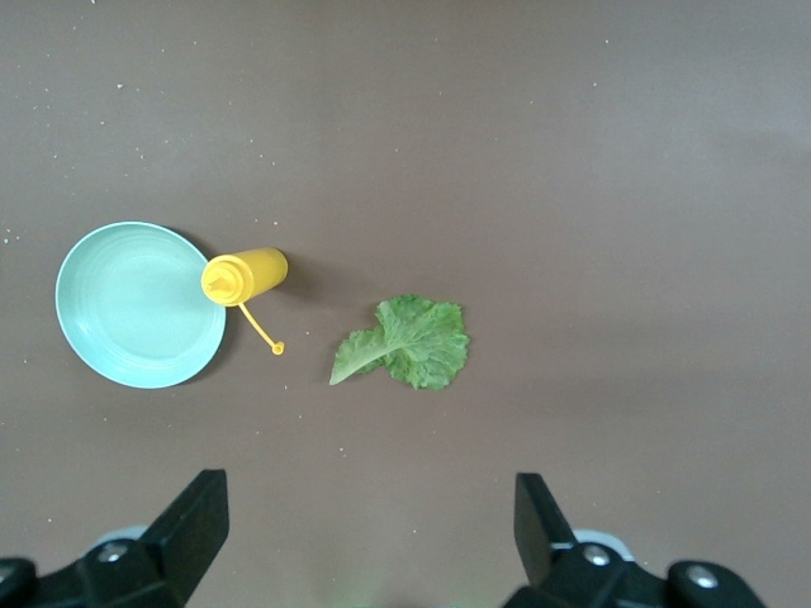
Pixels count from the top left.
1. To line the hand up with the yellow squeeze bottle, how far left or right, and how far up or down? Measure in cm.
You'd go 14.1 centimetres left and 5.3 centimetres up.
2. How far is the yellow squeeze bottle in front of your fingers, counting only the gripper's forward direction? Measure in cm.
Roughly 28.0 centimetres ahead of the tips.
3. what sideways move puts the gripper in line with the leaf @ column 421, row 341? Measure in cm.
2.9 centimetres right to line up with the leaf @ column 421, row 341.
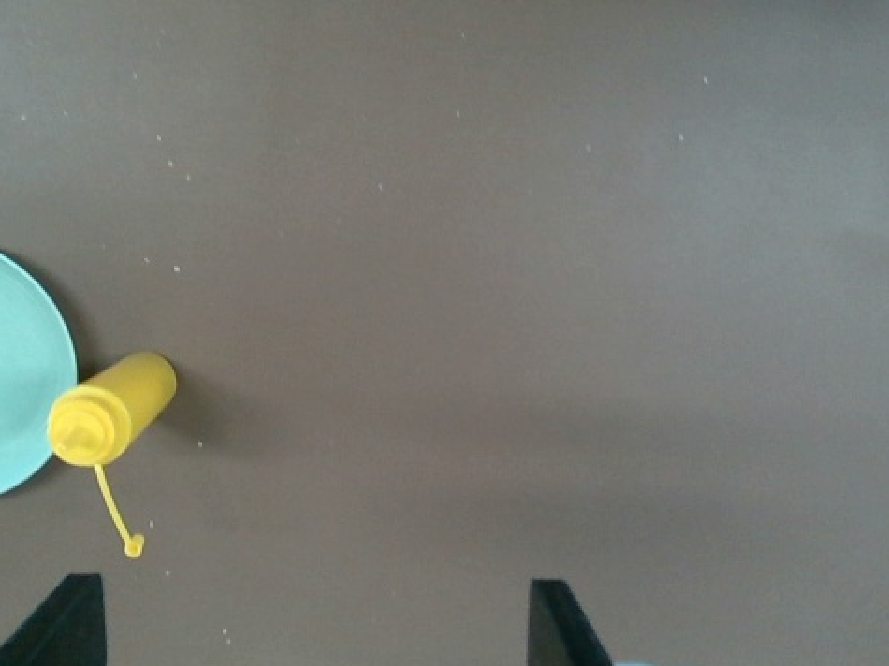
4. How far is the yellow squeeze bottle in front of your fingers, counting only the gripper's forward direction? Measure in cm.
Roughly 24.7 centimetres ahead of the tips.
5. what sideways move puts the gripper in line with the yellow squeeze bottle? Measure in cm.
13.6 centimetres left to line up with the yellow squeeze bottle.
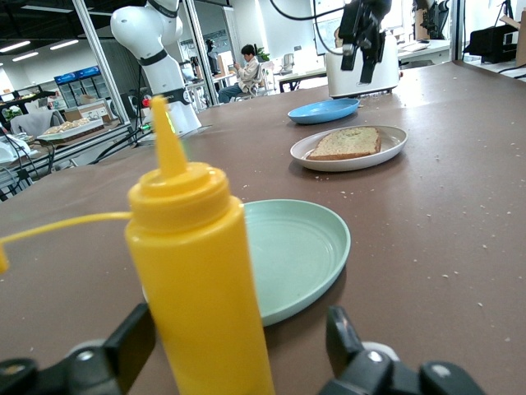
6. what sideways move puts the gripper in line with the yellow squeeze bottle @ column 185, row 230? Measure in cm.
1.6 centimetres left to line up with the yellow squeeze bottle @ column 185, row 230.
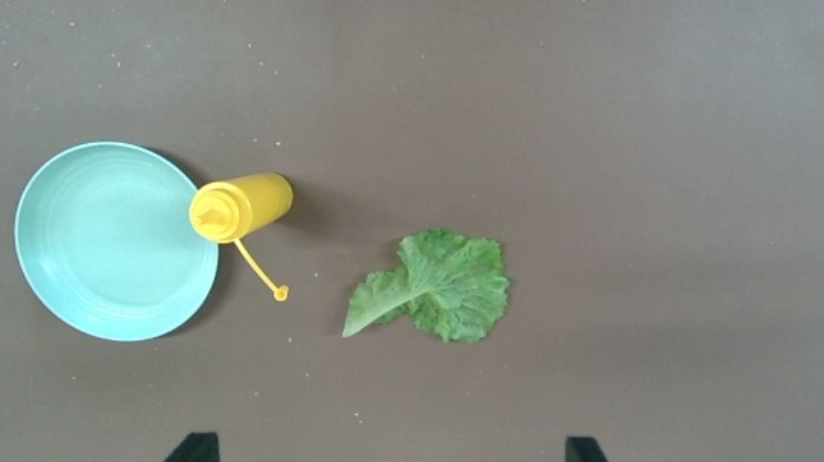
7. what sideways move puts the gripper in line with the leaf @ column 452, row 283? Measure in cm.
2.9 centimetres right to line up with the leaf @ column 452, row 283.
